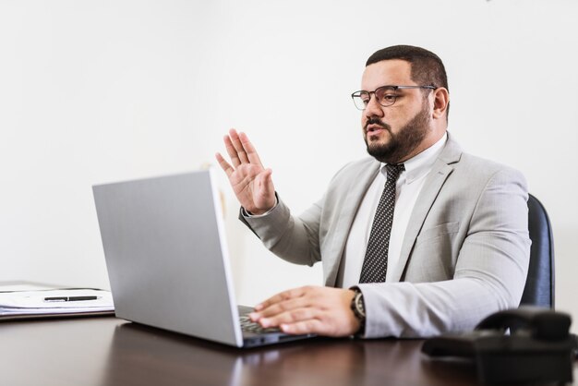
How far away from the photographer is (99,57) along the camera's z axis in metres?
3.50

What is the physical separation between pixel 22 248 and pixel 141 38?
4.69 ft

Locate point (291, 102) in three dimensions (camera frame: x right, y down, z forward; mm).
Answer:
(13, -501, 3355)

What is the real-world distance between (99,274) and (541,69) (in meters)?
2.54

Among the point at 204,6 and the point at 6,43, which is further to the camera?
the point at 204,6

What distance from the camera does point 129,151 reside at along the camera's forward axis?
3621 millimetres

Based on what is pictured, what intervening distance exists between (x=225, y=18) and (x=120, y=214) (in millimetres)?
2941

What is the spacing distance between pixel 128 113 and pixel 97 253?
2.78 ft

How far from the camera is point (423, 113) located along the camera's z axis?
1.87 metres

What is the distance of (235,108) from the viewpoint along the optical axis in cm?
374

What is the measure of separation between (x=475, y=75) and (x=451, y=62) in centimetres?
13

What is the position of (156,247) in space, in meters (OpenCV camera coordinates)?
(-0.23, 0.09, 1.04)

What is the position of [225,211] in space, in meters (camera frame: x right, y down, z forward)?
(-0.39, 0.11, 3.71)

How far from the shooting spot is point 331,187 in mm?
2047

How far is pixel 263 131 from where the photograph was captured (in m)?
3.52

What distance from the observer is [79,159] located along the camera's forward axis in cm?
339

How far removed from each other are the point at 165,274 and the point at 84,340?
199 millimetres

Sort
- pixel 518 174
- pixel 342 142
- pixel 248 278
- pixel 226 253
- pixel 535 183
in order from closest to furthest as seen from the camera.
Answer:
pixel 226 253
pixel 518 174
pixel 535 183
pixel 342 142
pixel 248 278

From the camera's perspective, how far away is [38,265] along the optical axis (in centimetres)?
323

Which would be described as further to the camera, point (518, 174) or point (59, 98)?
point (59, 98)

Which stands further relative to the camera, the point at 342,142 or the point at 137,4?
the point at 137,4

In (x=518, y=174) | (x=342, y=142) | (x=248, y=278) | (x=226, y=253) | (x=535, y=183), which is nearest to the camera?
(x=226, y=253)

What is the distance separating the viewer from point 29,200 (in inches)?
126
